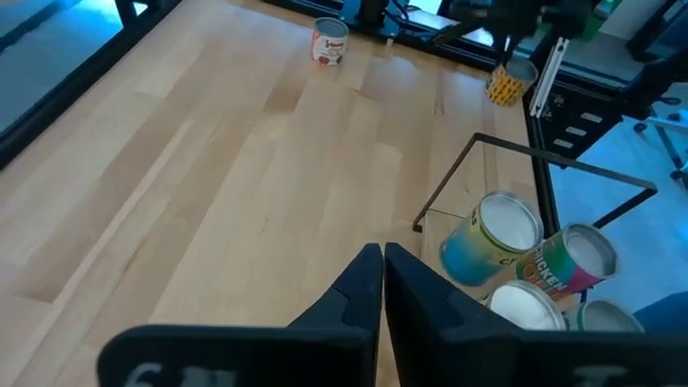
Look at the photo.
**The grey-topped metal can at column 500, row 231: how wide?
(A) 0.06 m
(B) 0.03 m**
(A) 0.06 m

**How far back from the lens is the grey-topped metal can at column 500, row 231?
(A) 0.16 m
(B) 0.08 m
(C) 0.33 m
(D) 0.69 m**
(C) 0.33 m

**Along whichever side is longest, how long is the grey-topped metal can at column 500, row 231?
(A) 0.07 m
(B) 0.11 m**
(B) 0.11 m

